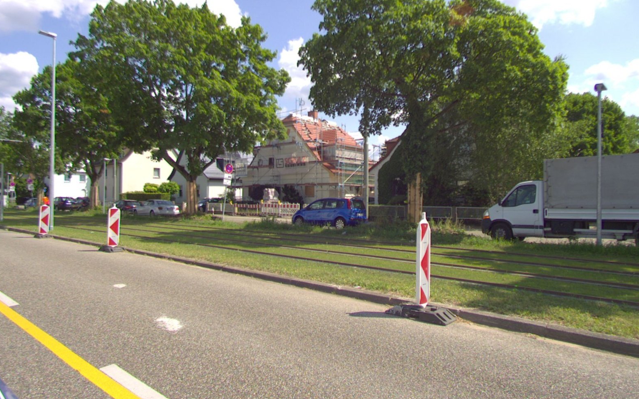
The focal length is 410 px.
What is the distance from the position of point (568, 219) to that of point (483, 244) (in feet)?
9.05

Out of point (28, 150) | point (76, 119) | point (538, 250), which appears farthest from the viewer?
point (28, 150)

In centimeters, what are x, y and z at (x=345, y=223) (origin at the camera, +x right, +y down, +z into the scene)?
(116, 105, 1870)

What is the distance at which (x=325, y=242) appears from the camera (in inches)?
568

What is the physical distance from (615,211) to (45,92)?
40.2m

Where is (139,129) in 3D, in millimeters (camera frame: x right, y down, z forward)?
(-11802, -4463, 26582)

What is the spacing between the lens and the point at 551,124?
13406 millimetres

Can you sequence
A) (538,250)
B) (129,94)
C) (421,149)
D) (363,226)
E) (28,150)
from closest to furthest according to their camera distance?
(538,250) → (421,149) → (363,226) → (129,94) → (28,150)

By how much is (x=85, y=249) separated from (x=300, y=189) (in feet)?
92.3

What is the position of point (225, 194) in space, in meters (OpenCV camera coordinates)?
(-10.71, -0.52, 46.33)

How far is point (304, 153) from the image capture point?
39.3 metres

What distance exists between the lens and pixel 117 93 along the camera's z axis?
2379 centimetres

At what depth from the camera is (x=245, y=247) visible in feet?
42.5

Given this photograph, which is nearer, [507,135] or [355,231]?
[355,231]

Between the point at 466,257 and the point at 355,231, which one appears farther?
the point at 355,231

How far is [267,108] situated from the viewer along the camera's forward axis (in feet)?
95.3

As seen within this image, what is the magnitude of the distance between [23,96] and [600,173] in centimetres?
4338

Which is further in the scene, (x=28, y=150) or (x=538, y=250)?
(x=28, y=150)

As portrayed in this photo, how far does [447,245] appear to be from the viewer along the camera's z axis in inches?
520

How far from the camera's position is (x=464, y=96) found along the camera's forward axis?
1542 cm

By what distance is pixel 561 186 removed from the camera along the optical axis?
1299 centimetres

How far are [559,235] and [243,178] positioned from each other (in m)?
34.5

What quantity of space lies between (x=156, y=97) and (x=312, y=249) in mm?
20589
